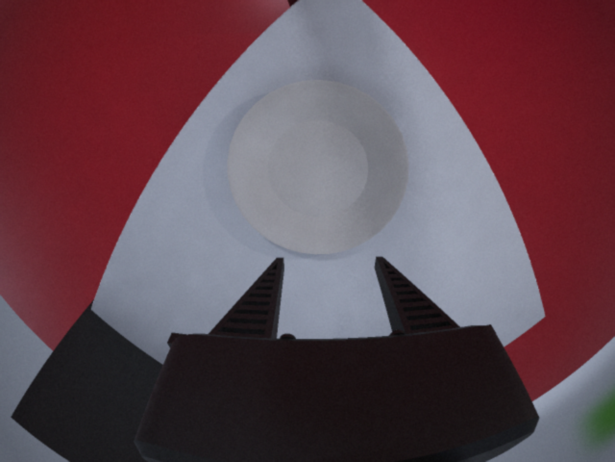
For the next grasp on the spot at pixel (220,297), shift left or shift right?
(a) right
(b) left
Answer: b
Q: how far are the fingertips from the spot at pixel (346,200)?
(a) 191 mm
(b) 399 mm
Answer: a
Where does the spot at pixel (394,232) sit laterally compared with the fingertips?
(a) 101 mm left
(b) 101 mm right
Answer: b
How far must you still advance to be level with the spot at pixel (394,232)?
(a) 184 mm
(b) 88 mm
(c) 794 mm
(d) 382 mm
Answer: a
